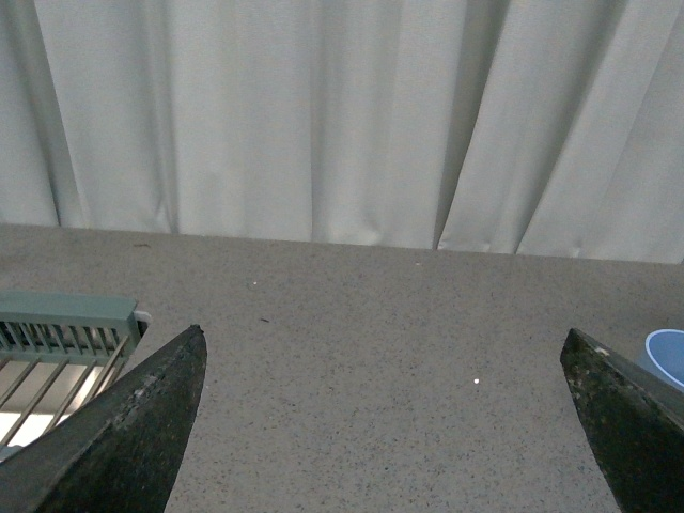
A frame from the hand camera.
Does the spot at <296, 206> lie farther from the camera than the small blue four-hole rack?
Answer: This photo doesn't show any small blue four-hole rack.
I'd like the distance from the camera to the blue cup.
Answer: The z-distance from the camera to the blue cup is 38.4 cm.
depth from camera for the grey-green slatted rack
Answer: From the look of it, the grey-green slatted rack is 48.7 cm from the camera.
